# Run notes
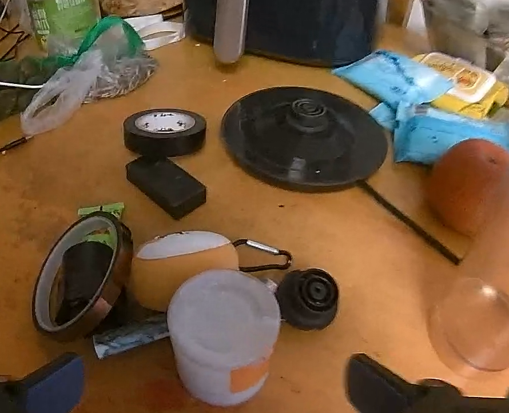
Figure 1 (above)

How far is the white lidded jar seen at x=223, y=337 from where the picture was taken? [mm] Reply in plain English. Roughly 192 millimetres from the viewpoint.
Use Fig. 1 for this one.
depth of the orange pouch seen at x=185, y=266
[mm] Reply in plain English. Maybe 233 millimetres.
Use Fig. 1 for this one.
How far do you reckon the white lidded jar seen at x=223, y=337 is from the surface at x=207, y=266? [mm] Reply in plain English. Straight line: 56 millimetres.
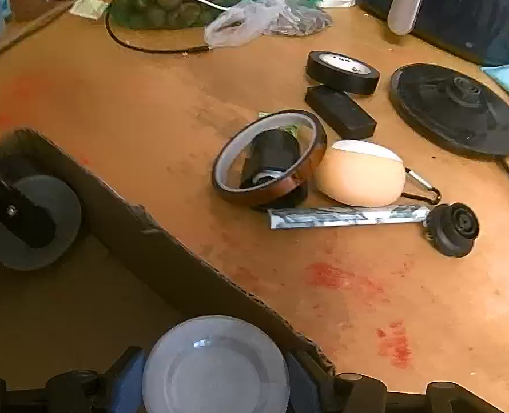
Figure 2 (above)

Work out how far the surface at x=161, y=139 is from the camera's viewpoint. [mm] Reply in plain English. That's 346 millimetres.
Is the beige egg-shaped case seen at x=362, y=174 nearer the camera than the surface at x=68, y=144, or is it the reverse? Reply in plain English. Should be the beige egg-shaped case seen at x=362, y=174.
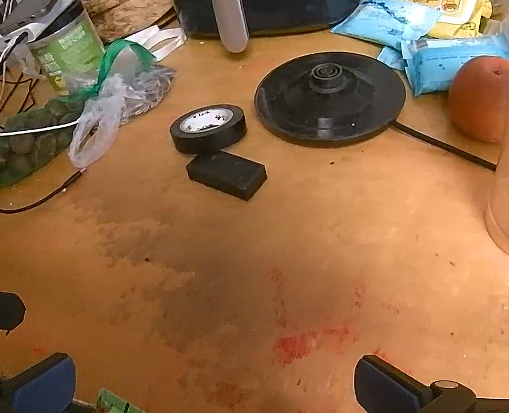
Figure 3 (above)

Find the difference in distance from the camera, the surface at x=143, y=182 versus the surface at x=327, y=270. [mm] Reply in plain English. It's 98 millimetres farther away.
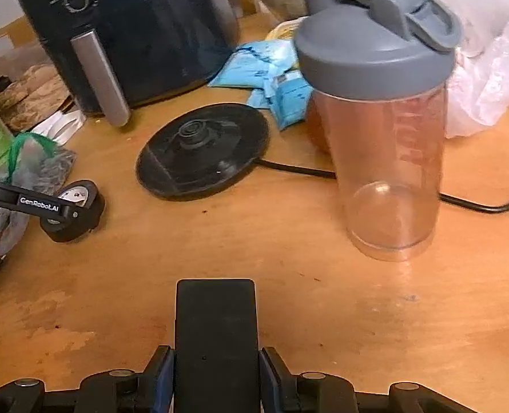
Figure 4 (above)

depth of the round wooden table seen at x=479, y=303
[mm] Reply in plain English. About 272 millimetres from the camera.
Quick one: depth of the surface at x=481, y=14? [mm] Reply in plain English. I'd estimate 397 millimetres.
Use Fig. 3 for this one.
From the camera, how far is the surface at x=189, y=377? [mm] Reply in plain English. I'd estimate 270 millimetres.
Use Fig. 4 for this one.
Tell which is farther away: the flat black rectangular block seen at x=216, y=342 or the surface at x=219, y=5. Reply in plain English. That's the surface at x=219, y=5.
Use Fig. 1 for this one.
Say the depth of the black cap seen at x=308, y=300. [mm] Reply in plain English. Estimated at 250 millimetres.
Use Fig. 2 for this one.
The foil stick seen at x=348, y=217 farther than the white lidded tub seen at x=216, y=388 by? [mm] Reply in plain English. The foil stick seen at x=348, y=217 is 171 millimetres farther back.
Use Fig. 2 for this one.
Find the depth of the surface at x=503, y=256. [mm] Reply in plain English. Somewhere near 292 millimetres.
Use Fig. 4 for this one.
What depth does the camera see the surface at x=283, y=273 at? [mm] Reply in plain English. 338 millimetres, roughly.
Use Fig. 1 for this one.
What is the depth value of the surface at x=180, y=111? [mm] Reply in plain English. I'd say 393 millimetres.
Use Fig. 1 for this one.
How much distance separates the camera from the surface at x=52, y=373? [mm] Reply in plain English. Around 93 millimetres.
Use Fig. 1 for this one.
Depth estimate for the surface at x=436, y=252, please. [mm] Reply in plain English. Roughly 313 millimetres.
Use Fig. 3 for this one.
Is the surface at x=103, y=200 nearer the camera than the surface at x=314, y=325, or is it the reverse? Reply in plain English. The surface at x=314, y=325 is closer.
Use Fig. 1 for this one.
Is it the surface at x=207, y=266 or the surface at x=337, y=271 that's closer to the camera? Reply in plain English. The surface at x=207, y=266 is closest.
